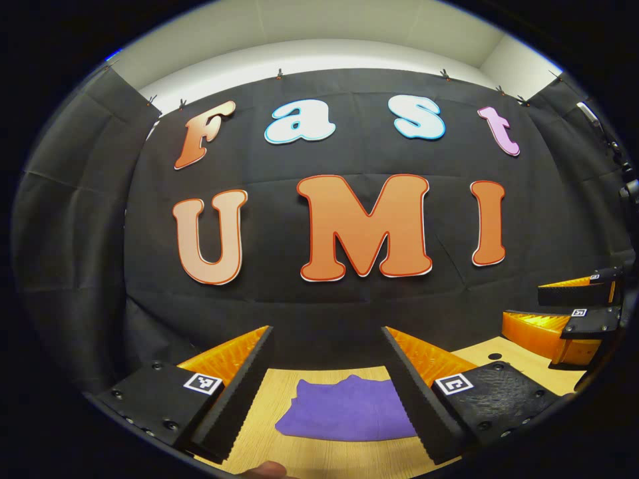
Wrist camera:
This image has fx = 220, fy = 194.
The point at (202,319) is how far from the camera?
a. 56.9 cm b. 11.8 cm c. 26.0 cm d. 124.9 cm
a. 56.9 cm
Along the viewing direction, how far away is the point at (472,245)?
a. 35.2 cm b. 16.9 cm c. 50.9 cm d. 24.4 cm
c. 50.9 cm
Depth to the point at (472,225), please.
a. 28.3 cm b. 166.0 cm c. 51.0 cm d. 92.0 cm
c. 51.0 cm
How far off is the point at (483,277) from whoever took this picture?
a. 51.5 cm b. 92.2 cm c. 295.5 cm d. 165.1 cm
a. 51.5 cm
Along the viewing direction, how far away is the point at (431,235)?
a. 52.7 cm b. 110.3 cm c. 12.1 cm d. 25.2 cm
a. 52.7 cm
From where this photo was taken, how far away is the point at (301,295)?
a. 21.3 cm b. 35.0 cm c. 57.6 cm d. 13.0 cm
c. 57.6 cm
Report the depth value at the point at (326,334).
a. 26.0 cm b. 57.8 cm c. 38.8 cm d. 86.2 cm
b. 57.8 cm
